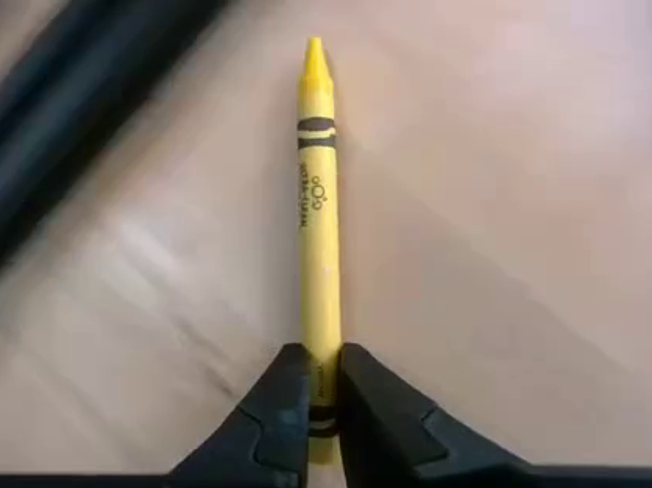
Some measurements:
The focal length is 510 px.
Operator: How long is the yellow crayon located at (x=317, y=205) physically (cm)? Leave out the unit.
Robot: 9.0
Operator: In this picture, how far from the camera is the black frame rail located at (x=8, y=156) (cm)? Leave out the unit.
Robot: 11.1
